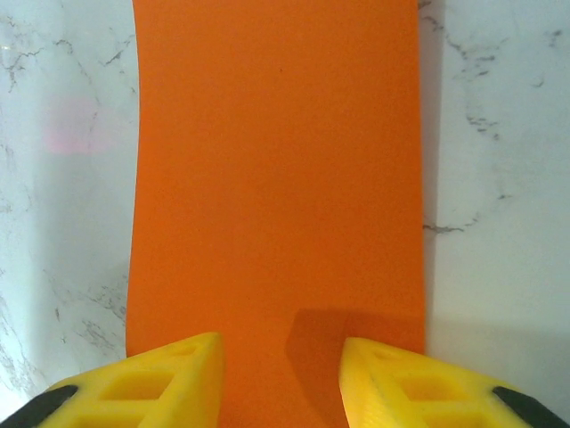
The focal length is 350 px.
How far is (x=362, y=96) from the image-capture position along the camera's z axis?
0.079 metres

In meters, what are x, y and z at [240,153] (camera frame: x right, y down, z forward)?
(-0.013, -0.019, 0.103)

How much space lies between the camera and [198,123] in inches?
4.40

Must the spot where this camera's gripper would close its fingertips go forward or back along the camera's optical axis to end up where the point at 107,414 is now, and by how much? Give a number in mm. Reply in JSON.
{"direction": "back", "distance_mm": 35}

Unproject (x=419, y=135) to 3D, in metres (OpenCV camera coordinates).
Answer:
(0.029, -0.017, 0.074)

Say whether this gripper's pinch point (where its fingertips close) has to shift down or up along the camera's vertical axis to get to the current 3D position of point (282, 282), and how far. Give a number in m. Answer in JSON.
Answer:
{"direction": "up", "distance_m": 0.017}

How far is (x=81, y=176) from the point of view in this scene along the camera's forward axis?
0.164 meters

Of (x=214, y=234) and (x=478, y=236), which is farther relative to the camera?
(x=214, y=234)

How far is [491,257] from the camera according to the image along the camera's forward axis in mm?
70

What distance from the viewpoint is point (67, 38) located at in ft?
0.500

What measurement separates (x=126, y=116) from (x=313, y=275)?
0.097m

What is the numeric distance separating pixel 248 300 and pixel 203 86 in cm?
6.8

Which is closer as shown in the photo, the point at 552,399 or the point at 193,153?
the point at 552,399

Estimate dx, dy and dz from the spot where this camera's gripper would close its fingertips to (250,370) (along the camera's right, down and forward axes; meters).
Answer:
(-0.012, 0.014, 0.021)

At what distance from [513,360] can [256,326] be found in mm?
68

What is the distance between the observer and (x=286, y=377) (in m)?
0.106

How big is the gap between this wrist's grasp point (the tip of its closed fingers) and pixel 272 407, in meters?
0.030

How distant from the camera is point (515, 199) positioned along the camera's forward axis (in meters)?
0.066

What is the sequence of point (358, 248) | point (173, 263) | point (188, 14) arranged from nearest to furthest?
1. point (358, 248)
2. point (188, 14)
3. point (173, 263)

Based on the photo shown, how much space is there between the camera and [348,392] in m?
0.091

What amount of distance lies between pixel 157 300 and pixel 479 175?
12.2 cm

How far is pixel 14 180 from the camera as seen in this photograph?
21.6cm

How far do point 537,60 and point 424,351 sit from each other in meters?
0.063

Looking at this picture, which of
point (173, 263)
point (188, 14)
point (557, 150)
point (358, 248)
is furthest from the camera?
point (173, 263)

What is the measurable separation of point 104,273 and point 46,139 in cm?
7.8

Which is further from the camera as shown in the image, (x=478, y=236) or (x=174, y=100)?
(x=174, y=100)

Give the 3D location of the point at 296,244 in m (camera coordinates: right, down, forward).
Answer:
(0.003, 0.008, 0.096)
